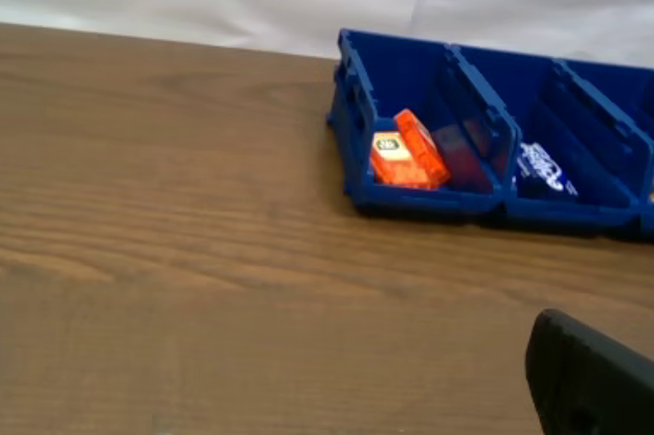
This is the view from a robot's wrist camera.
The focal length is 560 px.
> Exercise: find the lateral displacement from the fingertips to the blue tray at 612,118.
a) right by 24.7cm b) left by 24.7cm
a
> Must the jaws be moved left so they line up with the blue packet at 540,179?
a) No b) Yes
a
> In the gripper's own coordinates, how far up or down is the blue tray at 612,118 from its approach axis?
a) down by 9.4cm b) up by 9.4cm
a
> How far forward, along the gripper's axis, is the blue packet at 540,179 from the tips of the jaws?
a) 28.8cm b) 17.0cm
a
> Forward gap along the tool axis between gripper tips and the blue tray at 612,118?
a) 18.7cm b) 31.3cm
b
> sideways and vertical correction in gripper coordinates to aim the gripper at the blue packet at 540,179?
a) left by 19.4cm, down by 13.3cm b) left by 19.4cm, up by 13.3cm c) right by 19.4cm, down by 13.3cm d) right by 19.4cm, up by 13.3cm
c
